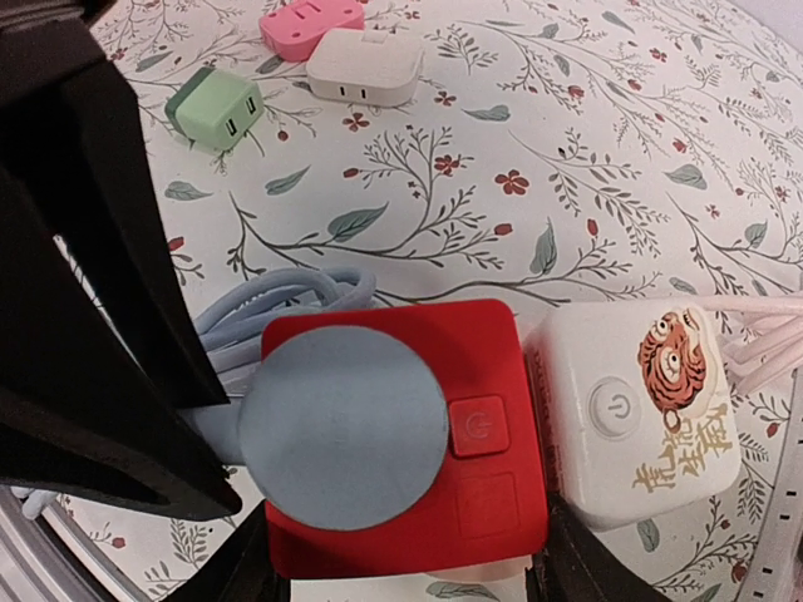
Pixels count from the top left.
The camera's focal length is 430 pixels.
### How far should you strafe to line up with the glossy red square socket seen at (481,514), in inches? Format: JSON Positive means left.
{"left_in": -0.6}

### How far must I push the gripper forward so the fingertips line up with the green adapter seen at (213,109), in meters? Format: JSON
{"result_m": 0.163}

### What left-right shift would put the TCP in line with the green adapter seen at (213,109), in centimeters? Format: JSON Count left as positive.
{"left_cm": 10.3}

